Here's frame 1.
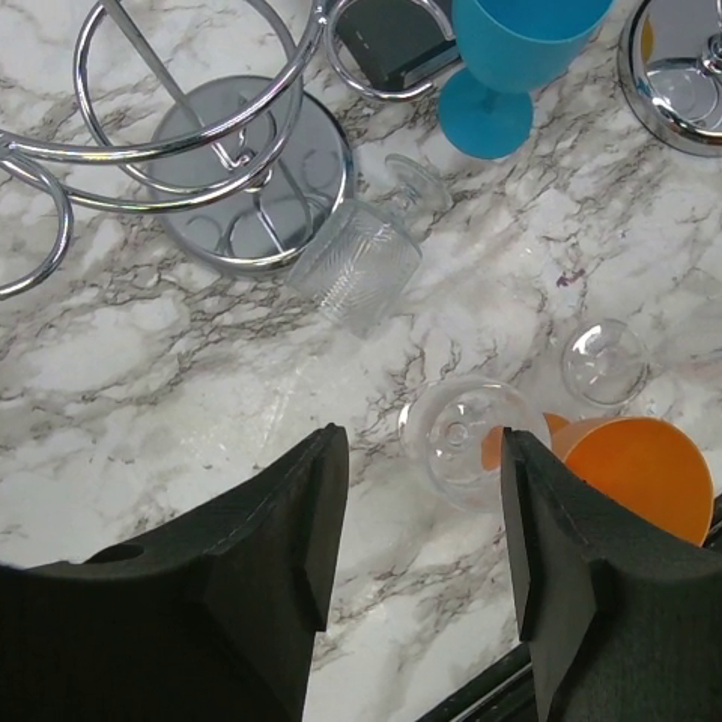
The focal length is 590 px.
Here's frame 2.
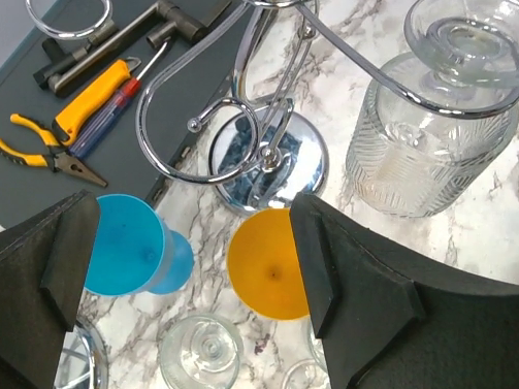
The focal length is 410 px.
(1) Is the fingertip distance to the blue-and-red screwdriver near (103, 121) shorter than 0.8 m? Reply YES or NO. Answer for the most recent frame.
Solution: YES
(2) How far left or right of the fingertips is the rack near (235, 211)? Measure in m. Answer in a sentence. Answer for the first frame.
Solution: Compared with the fingertips, the rack near (235, 211) sits off to the side by 0.143 m left.
